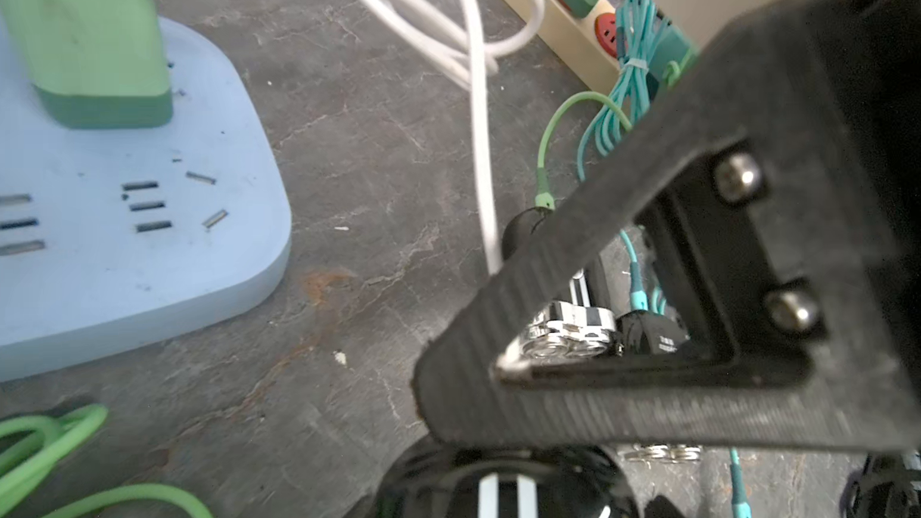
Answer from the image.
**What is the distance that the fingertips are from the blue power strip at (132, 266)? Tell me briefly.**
11.7 centimetres away.

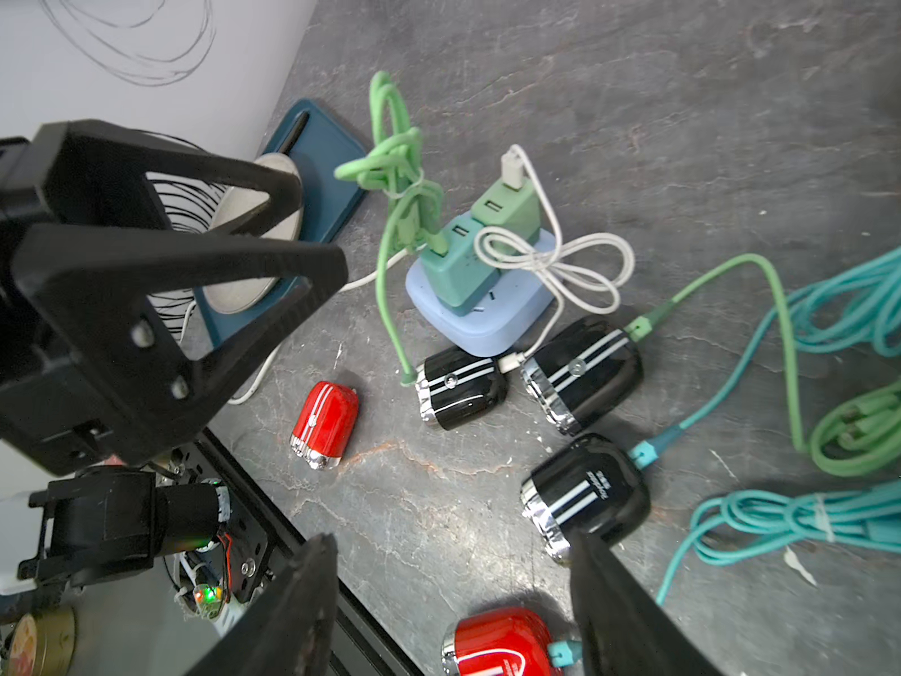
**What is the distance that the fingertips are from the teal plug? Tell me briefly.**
18.2 centimetres away.

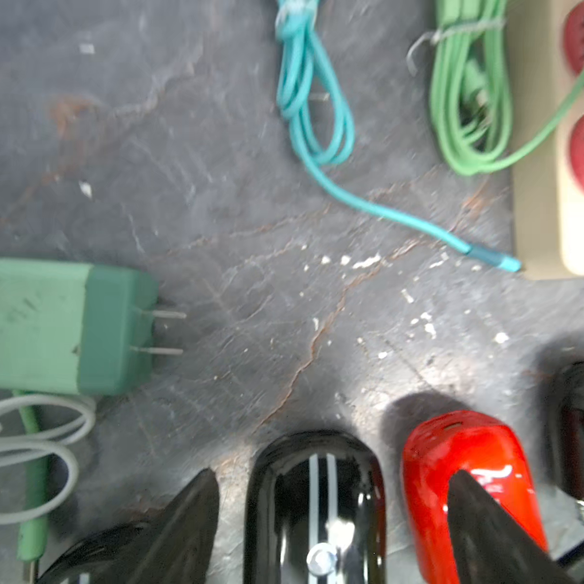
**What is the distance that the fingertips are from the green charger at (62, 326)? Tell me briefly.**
9.8 centimetres away.

